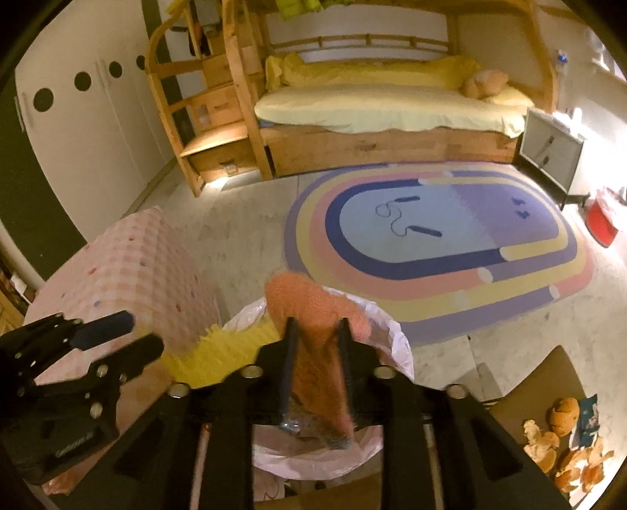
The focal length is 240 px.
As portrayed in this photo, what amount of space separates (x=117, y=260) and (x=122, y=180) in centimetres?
152.3

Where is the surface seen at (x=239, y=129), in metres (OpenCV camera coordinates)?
(-0.409, -0.731, 1.095)

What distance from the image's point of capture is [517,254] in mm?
640

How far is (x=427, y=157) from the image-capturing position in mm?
1075

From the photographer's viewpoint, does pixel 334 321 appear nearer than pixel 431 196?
Yes

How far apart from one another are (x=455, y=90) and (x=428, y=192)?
129.7 cm

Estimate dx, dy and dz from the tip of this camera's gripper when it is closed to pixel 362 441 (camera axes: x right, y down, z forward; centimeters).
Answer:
(4.9, 15.3, 8.1)

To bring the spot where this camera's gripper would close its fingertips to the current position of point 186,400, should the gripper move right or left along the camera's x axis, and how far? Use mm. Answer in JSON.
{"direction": "left", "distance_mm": 42}

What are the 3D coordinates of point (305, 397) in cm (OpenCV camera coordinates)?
(-0.6, 7.0, 11.6)

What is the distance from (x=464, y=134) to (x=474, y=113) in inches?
5.89

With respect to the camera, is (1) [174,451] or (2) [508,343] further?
(2) [508,343]

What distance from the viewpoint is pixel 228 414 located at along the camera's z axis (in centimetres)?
5.7

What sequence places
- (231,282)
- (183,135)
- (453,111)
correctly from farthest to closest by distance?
(183,135) > (453,111) > (231,282)

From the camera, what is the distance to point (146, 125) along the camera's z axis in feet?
4.43

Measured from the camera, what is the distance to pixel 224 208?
1.08 m

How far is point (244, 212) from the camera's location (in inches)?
40.28

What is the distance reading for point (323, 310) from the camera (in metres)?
0.13

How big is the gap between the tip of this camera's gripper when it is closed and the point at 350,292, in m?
0.55

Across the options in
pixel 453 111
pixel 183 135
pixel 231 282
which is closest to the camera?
pixel 231 282

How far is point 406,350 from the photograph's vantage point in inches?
10.59

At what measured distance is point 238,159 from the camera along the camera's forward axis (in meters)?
1.22

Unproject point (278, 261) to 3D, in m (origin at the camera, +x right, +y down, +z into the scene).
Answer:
(-0.125, -0.018, 0.792)

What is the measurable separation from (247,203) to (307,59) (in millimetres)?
1723

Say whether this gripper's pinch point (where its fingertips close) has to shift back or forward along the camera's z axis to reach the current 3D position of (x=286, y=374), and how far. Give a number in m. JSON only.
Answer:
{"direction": "back", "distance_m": 0.051}

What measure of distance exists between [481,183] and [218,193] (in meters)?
1.36

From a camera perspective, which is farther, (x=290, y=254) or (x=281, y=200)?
(x=281, y=200)

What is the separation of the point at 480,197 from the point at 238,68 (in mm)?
1206
